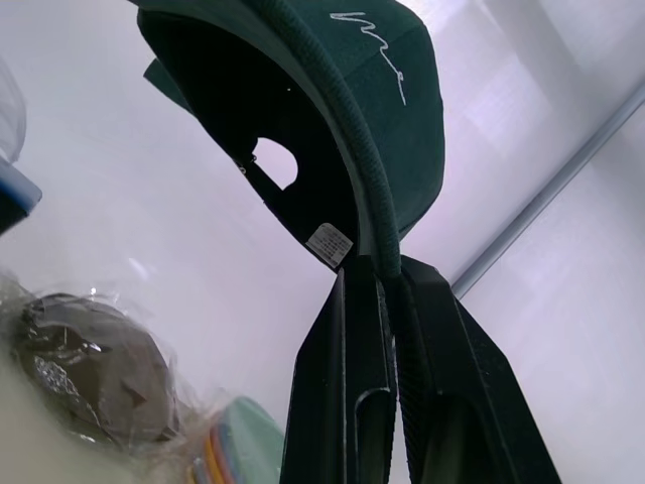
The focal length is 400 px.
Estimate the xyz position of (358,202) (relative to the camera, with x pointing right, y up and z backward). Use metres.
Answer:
(0.009, 0.009, -0.089)

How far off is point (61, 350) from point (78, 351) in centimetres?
1.6

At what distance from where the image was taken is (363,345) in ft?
0.22

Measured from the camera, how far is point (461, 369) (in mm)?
63

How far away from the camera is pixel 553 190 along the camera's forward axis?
2.675 feet

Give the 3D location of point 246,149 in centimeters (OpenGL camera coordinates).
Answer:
(-3.6, 4.7, -20.3)

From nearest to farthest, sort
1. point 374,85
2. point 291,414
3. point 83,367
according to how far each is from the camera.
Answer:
point 291,414 < point 374,85 < point 83,367

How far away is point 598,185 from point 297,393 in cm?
97.2

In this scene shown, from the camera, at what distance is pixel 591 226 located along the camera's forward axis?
83.0 cm

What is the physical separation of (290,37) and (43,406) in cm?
47.7

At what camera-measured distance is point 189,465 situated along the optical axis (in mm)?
473

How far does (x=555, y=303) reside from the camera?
832 millimetres

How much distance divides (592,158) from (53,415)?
1.00 m

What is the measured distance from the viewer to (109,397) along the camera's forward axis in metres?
0.44

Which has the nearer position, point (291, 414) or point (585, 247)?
point (291, 414)

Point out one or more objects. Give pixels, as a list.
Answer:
- white script [389, 62]

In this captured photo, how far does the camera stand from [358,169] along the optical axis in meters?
0.08

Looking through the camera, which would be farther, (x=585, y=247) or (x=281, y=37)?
(x=585, y=247)
